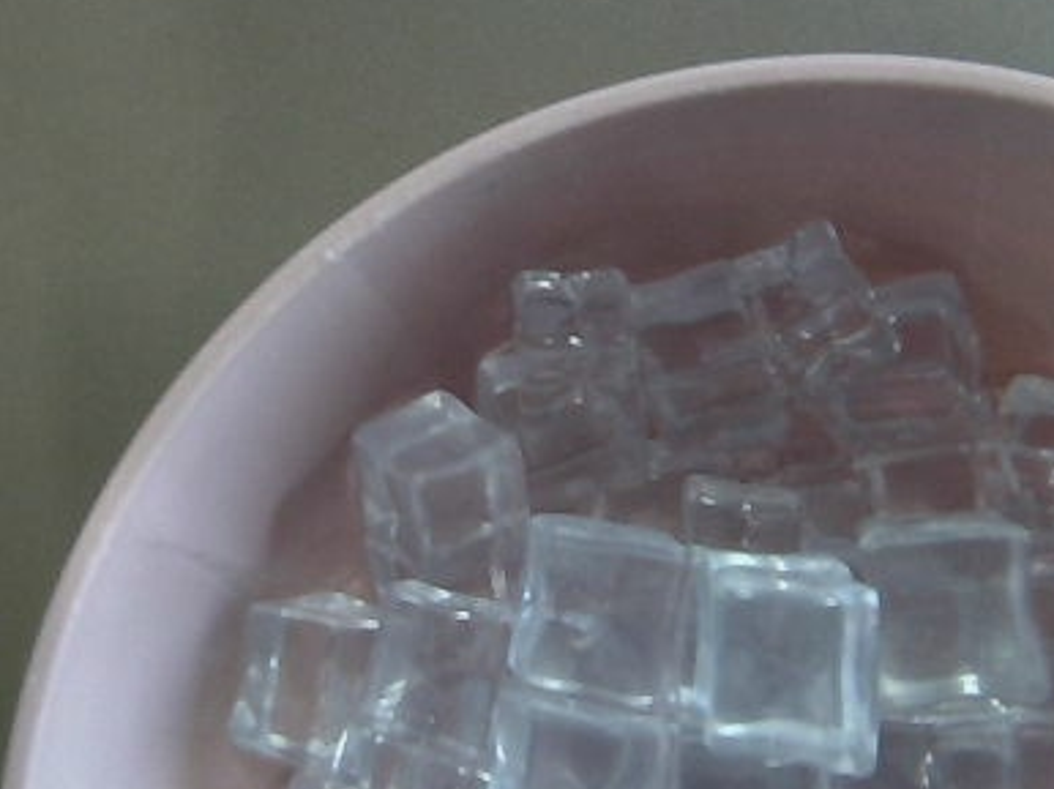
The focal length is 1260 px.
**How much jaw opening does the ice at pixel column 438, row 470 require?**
It's about 2.7 cm across.

